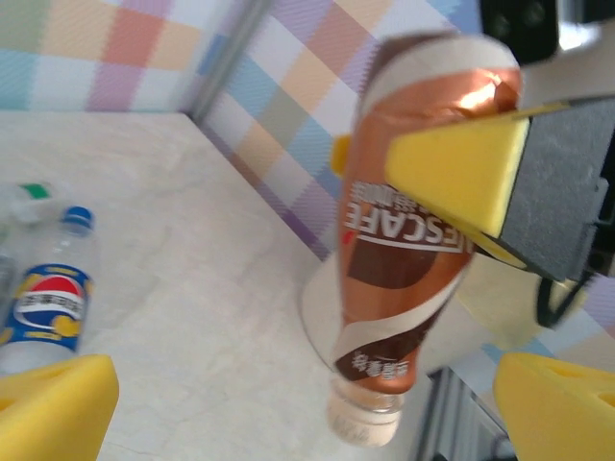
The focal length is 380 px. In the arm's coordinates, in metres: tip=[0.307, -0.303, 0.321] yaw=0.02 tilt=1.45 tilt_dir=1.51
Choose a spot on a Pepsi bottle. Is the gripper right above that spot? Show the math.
Pepsi bottle: pixel (43, 311)
Going straight down, the gripper lands: below the image
Error right in the image ≈ -0.090 m
Error up in the image ≈ 0.154 m
Image right, in the arm's axes = (cos(yaw), sin(yaw)) = (cos(0.02), sin(0.02)) = (1.000, 0.020)
Image up, in the arm's axes = (-sin(yaw), cos(yaw)) = (-0.020, 1.000)
Move = error right * image right + error up * image up = -0.090 * (1.000, 0.020) + 0.154 * (-0.020, 1.000) = (-0.093, 0.152) m
Target = tip + move = (0.307, -0.303) + (-0.093, 0.152) = (0.214, -0.151) m
Distance to move = sqrt((-0.093)^2 + 0.152^2) = 0.178 m
Lined up (within 0.02 m)? 0.178 >= 0.02, so no
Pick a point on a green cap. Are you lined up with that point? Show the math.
Green cap: pixel (29, 192)
Going straight down, the gripper lands: below the image
Error right in the image ≈ -0.170 m
Error up in the image ≈ 0.277 m
Image right, in the arm's axes = (cos(yaw), sin(yaw)) = (cos(0.02), sin(0.02)) = (1.000, 0.020)
Image up, in the arm's axes = (-sin(yaw), cos(yaw)) = (-0.020, 1.000)
Move = error right * image right + error up * image up = -0.170 * (1.000, 0.020) + 0.277 * (-0.020, 1.000) = (-0.176, 0.274) m
Target = tip + move = (0.307, -0.303) + (-0.176, 0.274) = (0.131, -0.029) m
Distance to move = sqrt((-0.176)^2 + 0.274^2) = 0.326 m
Lined up (within 0.02 m)? 0.326 >= 0.02, so no
